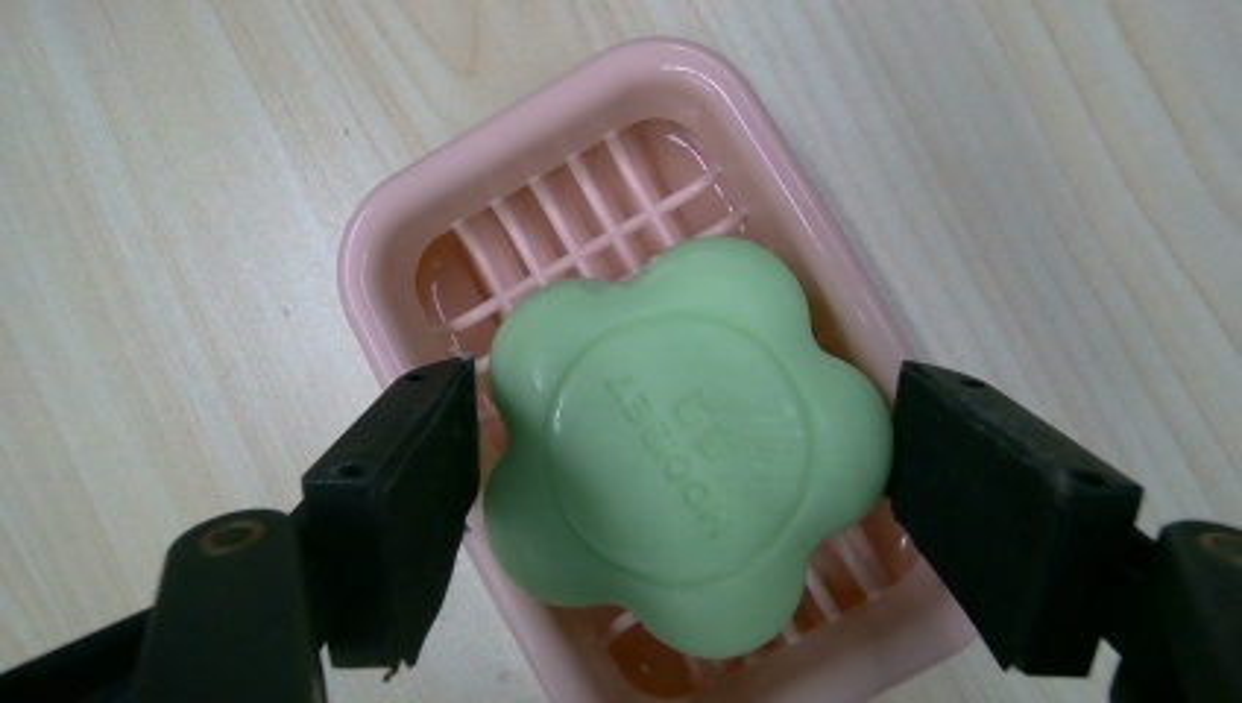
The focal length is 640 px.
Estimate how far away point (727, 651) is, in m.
0.09
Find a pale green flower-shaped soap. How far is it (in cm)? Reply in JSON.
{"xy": [695, 458], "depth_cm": 9.1}
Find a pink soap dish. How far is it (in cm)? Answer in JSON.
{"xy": [637, 159], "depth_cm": 12.7}
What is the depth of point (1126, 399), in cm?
13.5
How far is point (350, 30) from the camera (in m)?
0.15
